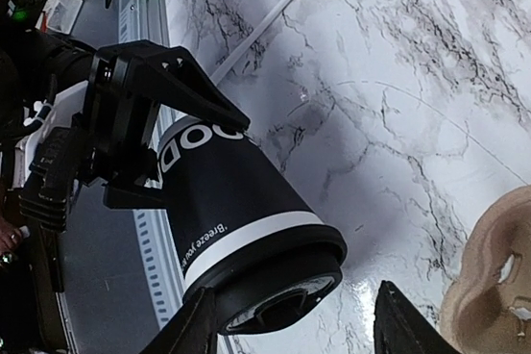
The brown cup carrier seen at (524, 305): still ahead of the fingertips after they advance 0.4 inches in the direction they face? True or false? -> true
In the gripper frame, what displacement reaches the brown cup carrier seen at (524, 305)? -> The TCP reaches the brown cup carrier seen at (524, 305) after a tool-frame translation of 13.8 centimeters to the right, 6.7 centimeters down and 2.4 centimeters forward.
